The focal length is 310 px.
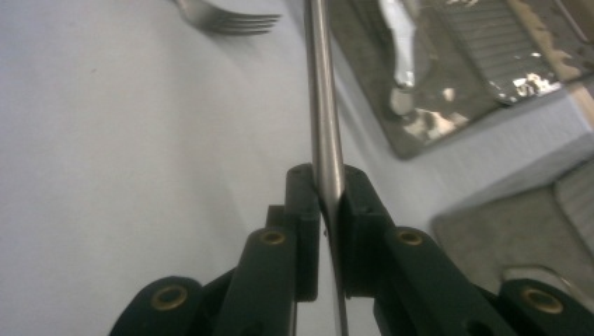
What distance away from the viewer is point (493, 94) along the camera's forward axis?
0.452ft

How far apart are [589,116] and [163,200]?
40.9 cm

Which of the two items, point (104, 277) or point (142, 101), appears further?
point (142, 101)

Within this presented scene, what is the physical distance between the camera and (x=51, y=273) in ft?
0.40

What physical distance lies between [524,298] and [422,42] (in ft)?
0.46

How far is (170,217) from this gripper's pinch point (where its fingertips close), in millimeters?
78

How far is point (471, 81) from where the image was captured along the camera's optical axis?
0.470 feet

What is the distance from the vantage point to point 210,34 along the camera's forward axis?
0.19 m

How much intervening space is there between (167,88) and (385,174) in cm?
14.1

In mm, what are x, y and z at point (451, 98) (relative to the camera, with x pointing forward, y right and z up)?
(155, 79, 36)

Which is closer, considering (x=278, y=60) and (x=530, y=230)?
(x=530, y=230)

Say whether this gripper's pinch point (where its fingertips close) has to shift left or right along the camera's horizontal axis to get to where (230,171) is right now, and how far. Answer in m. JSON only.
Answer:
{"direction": "left", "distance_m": 0.044}

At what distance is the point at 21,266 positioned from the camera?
120mm

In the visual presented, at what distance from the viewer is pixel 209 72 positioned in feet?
0.59

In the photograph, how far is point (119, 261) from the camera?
5.21 inches

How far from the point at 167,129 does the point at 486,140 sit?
0.24 meters

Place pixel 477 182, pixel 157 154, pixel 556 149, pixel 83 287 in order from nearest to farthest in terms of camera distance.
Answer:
pixel 83 287
pixel 157 154
pixel 477 182
pixel 556 149

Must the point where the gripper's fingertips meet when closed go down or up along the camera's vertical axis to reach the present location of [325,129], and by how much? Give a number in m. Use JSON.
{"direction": "up", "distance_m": 0.018}

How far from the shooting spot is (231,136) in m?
0.17

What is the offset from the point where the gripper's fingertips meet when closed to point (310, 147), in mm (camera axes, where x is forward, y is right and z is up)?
(73, 0, 19)

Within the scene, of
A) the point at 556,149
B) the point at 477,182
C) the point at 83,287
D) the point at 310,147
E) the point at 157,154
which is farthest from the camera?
the point at 556,149

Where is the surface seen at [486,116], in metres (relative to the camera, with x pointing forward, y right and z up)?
(0.149, 0.094, 0.025)

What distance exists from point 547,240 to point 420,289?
0.12m

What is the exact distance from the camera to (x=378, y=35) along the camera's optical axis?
0.603ft

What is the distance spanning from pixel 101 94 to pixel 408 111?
6.62 inches

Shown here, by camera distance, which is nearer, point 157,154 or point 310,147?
point 157,154

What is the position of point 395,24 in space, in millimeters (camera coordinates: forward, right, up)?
(171, 56, 81)
